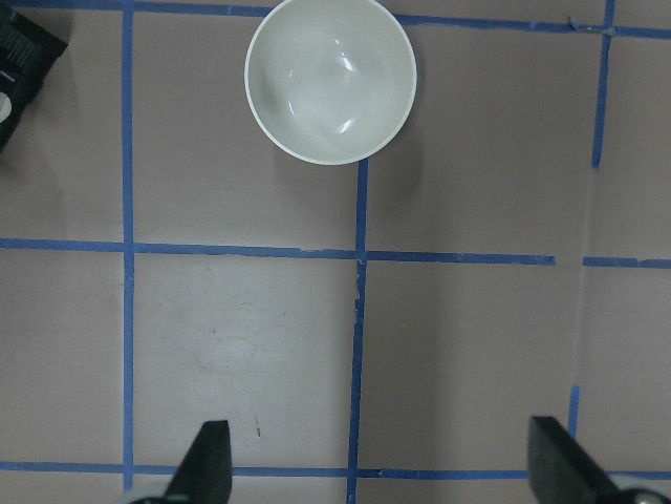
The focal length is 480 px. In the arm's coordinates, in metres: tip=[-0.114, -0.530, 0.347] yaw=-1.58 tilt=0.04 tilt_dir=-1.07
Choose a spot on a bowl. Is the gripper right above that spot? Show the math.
Bowl: at (331, 68)
Going straight down, the gripper lands at: (339, 279)
Error right in the image ~ -0.006 m
Error up in the image ~ 0.214 m
Image right, in the arm's axes = (cos(yaw), sin(yaw)) = (cos(-1.58), sin(-1.58)) = (-0.009, -1.000)
Image up, in the arm's axes = (-sin(yaw), cos(yaw)) = (1.000, -0.009)
Move = error right * image right + error up * image up = -0.006 * (-0.009, -1.000) + 0.214 * (1.000, -0.009) = (0.214, 0.004) m
New position = tip + move = (-0.114, -0.530) + (0.214, 0.004) = (0.100, -0.526) m
Length of the move = sqrt(0.214**2 + 0.004**2) = 0.214 m
Lined up (within 0.02 m)? 0.214 >= 0.02, so no
